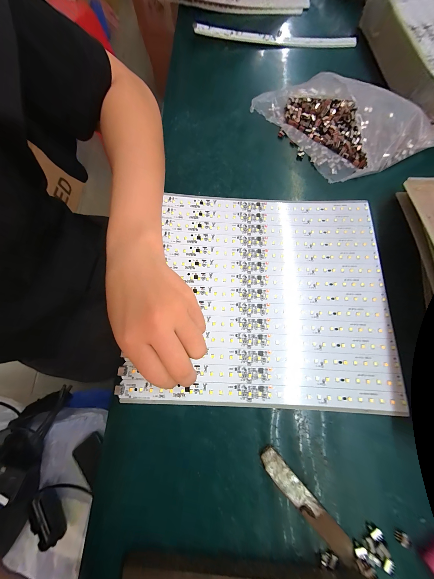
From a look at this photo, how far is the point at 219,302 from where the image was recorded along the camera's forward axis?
21.9 centimetres

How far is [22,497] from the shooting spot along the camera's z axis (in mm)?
455

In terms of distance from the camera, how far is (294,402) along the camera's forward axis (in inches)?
7.60

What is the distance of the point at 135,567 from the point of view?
0.506 feet

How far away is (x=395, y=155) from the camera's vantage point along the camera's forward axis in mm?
257

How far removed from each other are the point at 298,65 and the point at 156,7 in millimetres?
1407

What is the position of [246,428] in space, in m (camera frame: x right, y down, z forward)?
(0.029, 0.139, 0.191)

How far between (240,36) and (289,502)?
26.65 inches

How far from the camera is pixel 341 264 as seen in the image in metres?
0.230

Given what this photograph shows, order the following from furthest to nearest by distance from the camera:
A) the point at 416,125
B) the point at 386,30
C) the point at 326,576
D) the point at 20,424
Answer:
the point at 20,424, the point at 386,30, the point at 416,125, the point at 326,576

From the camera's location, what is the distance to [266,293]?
222 mm

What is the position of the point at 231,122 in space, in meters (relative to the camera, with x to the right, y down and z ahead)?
(0.023, -0.260, 0.298)

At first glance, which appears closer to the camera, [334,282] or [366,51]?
[334,282]

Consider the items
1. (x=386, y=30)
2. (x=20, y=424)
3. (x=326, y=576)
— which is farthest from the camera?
(x=20, y=424)

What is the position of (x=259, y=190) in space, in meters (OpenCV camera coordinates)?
(0.062, -0.144, 0.278)

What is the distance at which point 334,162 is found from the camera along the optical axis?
0.269 m

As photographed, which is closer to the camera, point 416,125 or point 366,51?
point 416,125

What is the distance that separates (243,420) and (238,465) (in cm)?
3.8

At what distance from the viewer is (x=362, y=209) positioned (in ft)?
0.811

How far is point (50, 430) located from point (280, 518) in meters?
0.635

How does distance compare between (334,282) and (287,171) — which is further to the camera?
(287,171)

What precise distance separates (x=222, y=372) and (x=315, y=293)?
0.138 m

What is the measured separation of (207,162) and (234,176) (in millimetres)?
47
